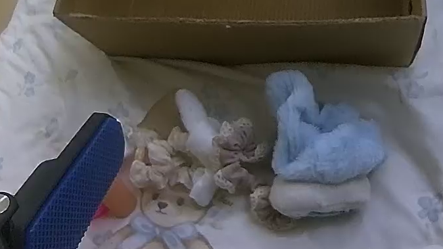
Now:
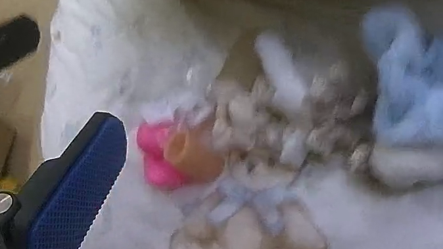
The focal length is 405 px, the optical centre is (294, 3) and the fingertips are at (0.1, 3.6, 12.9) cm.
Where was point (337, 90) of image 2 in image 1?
[242, 137]
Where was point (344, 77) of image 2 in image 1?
[248, 129]
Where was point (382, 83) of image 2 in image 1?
[280, 127]
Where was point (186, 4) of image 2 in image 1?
[116, 67]
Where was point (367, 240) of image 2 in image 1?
out of view
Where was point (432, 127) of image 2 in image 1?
[322, 163]
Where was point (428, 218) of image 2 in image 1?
out of view
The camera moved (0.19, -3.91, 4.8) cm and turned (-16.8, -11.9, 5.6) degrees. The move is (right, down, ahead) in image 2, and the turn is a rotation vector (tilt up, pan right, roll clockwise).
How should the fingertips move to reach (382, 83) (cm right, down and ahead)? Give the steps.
In image 1: (280, 127)
Lens distortion: small
With the camera's turn undone = (280, 127) rotated by (16.8, 11.9, -5.6) degrees = (370, 2)
Shift in y = 2 - 83 = -81 px
Pixels from centre = 2 - 3 = -1 px
Depth = (focal length * move down - pixels from centre * move ahead) / shift = (405 * (-3.91) - (-1) * 4.8) / (-81) = (-1583.55 - (-4.8)) / (-81) = -1578.75 / (-81) = 19.5 cm
Right of the camera ≈ 4.4 cm
Down from the camera ≈ 4.0 cm
From the fingertips = (right, down, depth) - fingertips = (4.4, 4.0, 19.5) - (0.1, 3.6, 12.9) = (4.3, 0.4, 6.6) cm
Between the fingers? no
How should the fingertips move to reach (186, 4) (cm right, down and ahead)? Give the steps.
In image 1: (116, 67)
Lens distortion: too large to triangulate
Estimated depth ≈ 33.3 cm
Right of the camera = (x - centre x) * depth / focal length = (186 - 294) * 33.3 / 405 = -8.9 cm
Down from the camera = (y - centre y) * depth / focal length = (4 - 3) * 33.3 / 405 = 0.1 cm
From the fingertips = (right, down, depth) - fingertips = (-8.9, 0.1, 33.3) - (0.1, 3.6, 12.9) = (-9.0, -3.5, 20.4) cm
Between the fingers? no
